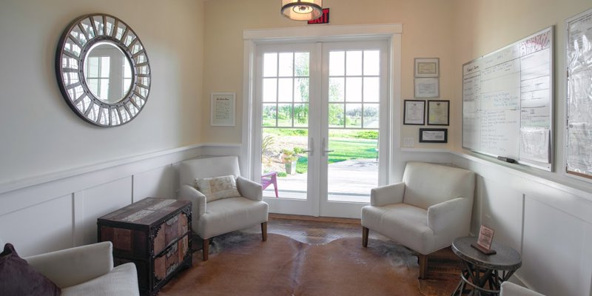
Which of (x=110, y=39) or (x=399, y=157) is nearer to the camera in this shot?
(x=110, y=39)

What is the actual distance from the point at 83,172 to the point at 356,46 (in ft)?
9.88

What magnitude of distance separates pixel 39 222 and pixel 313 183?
262 cm

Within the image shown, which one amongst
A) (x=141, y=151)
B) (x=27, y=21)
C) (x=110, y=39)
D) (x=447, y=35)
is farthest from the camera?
(x=447, y=35)

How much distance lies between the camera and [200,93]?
3.80 meters

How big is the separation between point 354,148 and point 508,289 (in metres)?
2.46

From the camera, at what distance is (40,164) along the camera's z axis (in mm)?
1830

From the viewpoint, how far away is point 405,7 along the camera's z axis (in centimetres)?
342

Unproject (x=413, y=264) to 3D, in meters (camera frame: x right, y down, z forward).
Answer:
(1.00, 0.99, 2.59)

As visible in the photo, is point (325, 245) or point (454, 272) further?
point (325, 245)

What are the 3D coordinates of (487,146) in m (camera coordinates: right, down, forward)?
(1.67, -0.02, 2.66)

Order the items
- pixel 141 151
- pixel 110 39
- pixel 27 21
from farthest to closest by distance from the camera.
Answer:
1. pixel 141 151
2. pixel 110 39
3. pixel 27 21

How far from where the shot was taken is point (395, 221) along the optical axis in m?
2.58

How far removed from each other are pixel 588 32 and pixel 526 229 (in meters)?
1.28

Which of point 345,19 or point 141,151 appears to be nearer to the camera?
point 141,151

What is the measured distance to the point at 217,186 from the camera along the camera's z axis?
3111mm

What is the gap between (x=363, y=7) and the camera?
11.5 feet

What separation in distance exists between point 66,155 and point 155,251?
34.0 inches

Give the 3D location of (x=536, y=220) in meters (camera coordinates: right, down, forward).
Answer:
(1.59, 0.48, 2.01)

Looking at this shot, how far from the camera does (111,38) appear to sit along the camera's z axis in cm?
229

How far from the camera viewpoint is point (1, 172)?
1619 mm

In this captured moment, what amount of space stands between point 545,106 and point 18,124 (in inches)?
124

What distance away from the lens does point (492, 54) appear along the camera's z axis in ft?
8.46
